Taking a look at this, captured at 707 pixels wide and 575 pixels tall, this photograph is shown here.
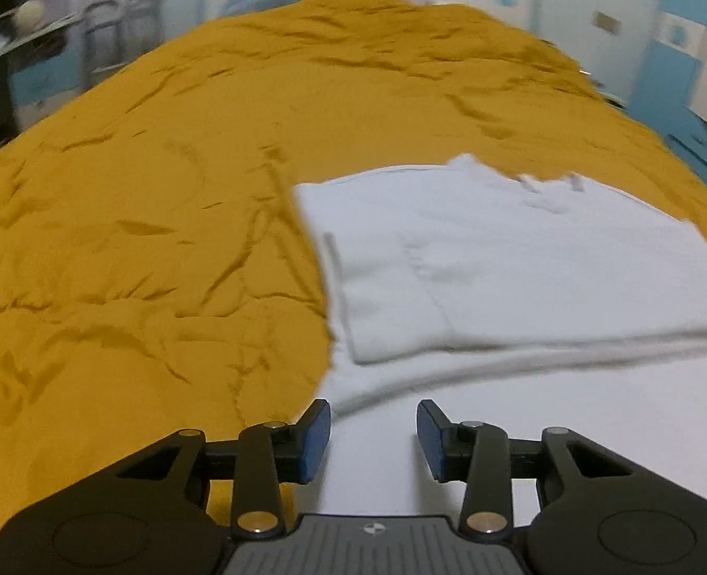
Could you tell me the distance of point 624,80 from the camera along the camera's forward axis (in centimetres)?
164.2

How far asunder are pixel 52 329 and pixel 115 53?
191.4 cm

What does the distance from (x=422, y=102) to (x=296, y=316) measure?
1.803ft

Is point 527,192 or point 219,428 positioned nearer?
point 219,428

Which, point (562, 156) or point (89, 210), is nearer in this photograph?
point (89, 210)

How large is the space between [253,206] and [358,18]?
3.946 ft

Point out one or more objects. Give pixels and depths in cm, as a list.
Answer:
- mustard bedspread (137,228): 30.1 cm
- white garment (528,260): 29.6 cm

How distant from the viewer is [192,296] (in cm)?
24.9

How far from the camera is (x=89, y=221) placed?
1.018 feet

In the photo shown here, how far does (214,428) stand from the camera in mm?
178

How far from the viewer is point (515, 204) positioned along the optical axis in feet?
1.222

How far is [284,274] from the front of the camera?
10.97 inches

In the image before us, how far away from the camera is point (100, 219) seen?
31.3cm

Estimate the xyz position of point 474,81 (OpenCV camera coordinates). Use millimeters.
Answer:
(287, -511, 828)

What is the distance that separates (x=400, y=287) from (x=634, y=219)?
355 mm

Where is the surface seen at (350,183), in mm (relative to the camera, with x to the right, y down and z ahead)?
(-4, -100, 368)

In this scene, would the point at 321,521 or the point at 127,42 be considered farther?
the point at 127,42

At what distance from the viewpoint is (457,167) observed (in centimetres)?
41.7
